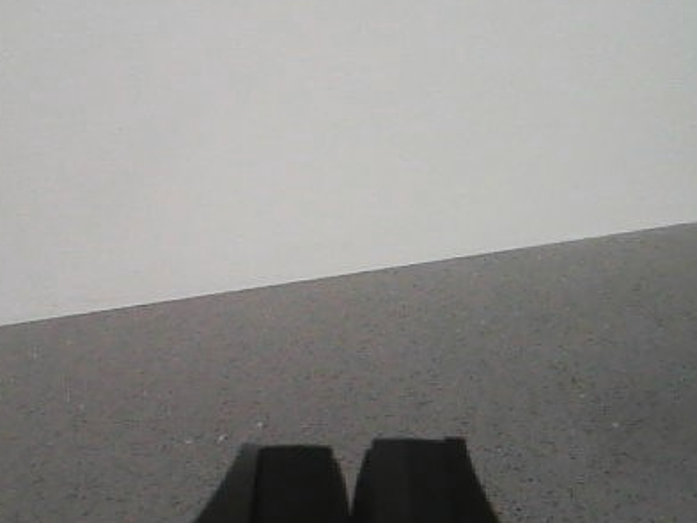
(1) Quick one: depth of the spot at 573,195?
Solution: 70.3 centimetres
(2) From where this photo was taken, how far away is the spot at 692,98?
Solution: 68.6 centimetres
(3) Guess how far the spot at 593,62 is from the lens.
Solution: 67.6 centimetres
